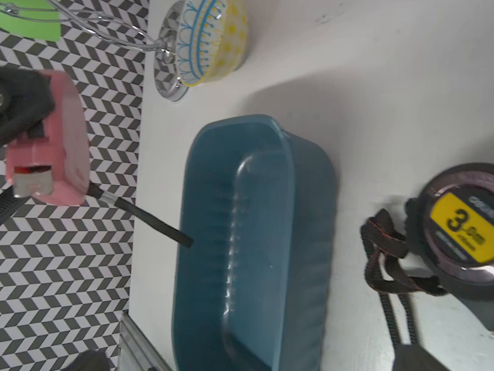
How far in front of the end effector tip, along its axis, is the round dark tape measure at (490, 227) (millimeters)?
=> about 45 millimetres
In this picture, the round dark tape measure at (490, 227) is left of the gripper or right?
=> right
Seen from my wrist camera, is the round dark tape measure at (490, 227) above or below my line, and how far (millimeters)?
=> up by 16 millimetres
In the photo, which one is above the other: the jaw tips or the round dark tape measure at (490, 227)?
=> the round dark tape measure at (490, 227)
